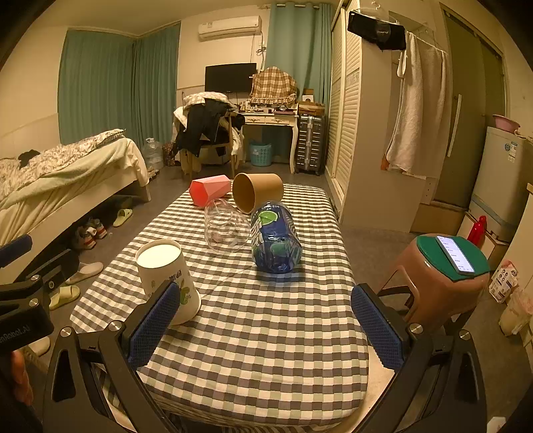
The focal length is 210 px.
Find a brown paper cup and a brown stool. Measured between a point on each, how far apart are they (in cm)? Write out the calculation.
Brown paper cup: pixel (270, 187), depth ≈ 43.2 cm
Brown stool: pixel (432, 286), depth ≈ 34.8 cm
Gap across the image ≈ 44.1 cm
Depth gap = 43.2 - 34.8 = 8.4 cm
Distance = √(gap across the image² + depth gap²) = √(44.1² + 8.4²) = 44.9 cm
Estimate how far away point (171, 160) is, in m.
2.61
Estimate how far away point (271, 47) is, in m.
1.99
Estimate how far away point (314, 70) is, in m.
2.07
